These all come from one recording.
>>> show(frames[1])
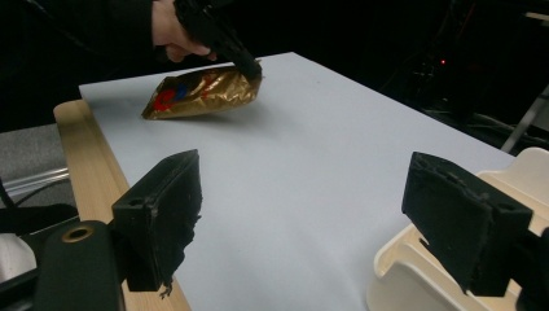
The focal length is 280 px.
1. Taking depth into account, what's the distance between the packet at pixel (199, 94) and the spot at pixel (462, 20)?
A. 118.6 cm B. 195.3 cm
B. 195.3 cm
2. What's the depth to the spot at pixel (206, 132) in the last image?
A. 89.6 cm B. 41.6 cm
B. 41.6 cm
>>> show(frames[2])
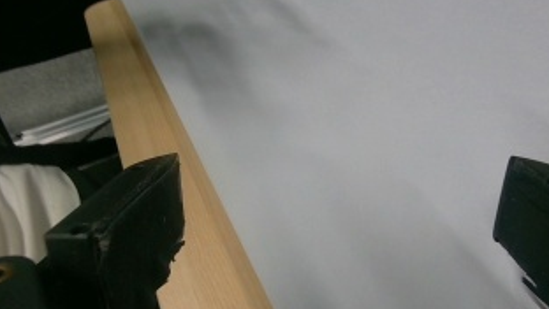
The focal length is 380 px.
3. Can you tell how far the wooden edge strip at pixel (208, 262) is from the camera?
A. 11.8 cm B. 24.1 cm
B. 24.1 cm
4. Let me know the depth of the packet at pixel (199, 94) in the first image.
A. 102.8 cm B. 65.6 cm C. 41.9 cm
C. 41.9 cm
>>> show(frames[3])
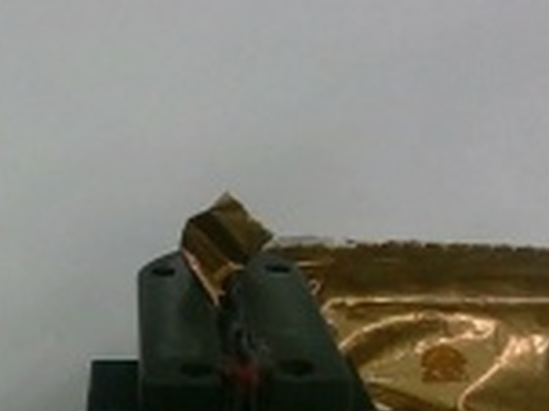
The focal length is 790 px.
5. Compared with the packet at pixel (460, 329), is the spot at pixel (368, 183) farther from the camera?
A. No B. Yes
B. Yes
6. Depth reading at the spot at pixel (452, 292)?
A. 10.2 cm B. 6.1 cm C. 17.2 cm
A. 10.2 cm
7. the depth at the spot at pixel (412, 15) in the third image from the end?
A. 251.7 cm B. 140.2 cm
B. 140.2 cm
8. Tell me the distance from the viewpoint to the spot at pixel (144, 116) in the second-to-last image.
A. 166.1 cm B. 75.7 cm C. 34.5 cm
C. 34.5 cm
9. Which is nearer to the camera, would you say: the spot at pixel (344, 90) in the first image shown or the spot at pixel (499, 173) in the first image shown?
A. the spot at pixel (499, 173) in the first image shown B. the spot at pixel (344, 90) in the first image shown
A. the spot at pixel (499, 173) in the first image shown
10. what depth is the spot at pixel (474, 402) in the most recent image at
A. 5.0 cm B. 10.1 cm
B. 10.1 cm
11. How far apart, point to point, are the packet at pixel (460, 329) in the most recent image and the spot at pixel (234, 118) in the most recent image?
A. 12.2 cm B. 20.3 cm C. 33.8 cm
A. 12.2 cm
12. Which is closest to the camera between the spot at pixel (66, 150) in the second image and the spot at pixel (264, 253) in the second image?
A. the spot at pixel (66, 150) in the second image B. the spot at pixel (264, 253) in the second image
B. the spot at pixel (264, 253) in the second image
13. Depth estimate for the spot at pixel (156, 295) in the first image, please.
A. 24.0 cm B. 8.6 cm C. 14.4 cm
A. 24.0 cm
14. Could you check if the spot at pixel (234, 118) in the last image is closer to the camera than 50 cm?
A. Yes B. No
A. Yes
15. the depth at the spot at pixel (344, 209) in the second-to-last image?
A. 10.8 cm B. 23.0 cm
B. 23.0 cm
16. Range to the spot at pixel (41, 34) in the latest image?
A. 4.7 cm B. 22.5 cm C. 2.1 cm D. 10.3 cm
B. 22.5 cm
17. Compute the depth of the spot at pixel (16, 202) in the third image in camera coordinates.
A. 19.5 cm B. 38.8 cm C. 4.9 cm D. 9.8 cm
A. 19.5 cm
